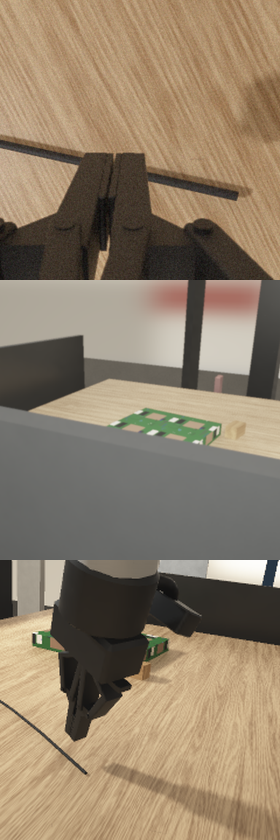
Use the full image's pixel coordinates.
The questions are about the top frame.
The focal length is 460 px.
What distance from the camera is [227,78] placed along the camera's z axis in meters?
0.156

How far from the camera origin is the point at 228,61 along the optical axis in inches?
6.09

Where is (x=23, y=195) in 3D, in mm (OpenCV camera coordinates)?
(-49, 23, 197)

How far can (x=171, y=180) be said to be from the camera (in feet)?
0.555

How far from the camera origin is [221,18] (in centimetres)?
15.2

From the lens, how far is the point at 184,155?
0.168 meters

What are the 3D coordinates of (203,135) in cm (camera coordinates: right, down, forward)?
(2.3, -0.2, 16.4)

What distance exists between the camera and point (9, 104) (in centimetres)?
18.8

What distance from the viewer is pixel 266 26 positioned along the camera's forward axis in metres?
0.148

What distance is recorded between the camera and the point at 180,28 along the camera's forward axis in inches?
6.20

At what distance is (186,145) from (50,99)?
0.184 ft

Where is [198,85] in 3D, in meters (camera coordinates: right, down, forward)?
(0.020, -0.019, 0.160)

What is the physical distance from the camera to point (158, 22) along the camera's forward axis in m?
0.159

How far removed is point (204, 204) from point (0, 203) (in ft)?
0.296

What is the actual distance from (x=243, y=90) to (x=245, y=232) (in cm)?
5.2
